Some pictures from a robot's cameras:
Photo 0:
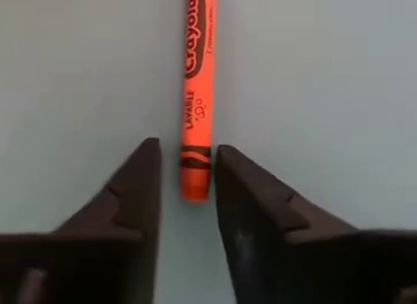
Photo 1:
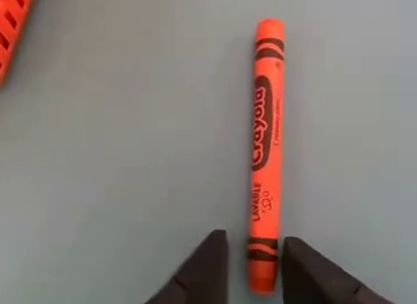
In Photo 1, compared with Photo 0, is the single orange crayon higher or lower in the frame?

Lower

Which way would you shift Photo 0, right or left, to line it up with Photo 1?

Right

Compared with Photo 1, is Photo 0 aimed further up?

No

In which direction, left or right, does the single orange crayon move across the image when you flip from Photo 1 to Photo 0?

Left

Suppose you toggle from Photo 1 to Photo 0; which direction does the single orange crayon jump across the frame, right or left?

Left

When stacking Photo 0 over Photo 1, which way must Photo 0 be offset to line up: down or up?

Down

